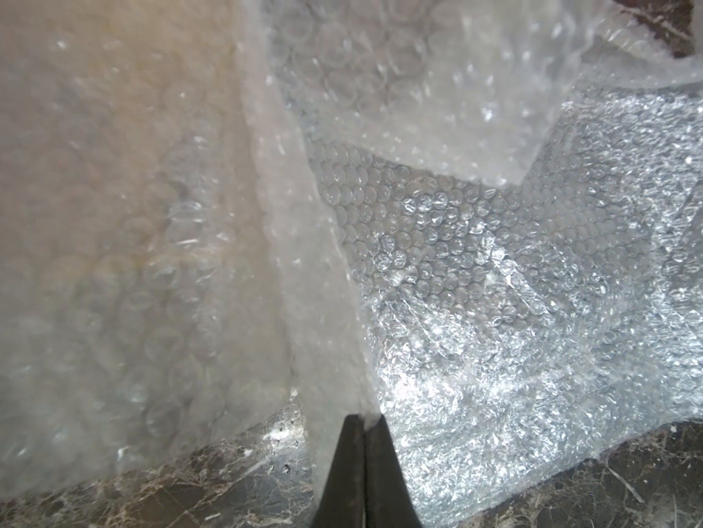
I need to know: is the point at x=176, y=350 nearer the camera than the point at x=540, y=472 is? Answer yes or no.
Yes

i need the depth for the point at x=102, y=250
150 mm

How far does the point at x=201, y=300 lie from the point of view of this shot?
158 mm

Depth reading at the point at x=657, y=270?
215 mm

